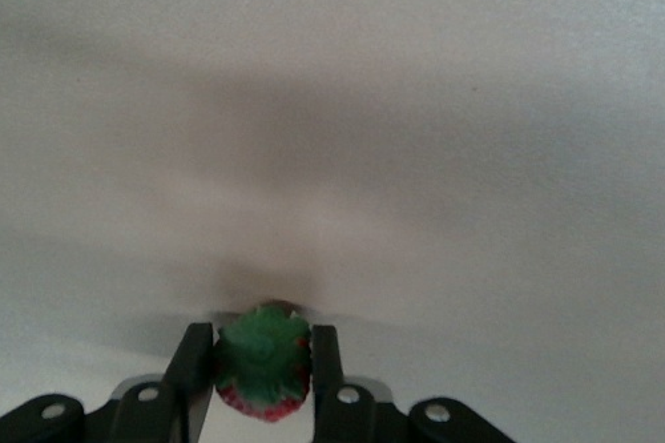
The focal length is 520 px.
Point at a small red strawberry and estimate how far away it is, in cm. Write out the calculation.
Position in the image: (261, 353)
Edge pixels: (262, 306), (262, 419)
Apparent size = 419 - 306 = 113 px
Physical size ≈ 3.1 cm
Distance from the camera = focal length · physical size / apparent size = 520 · 3.1 / 113 = 14.3 cm
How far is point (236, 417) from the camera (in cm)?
17.5
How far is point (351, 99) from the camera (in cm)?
13.6
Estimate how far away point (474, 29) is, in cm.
13.0
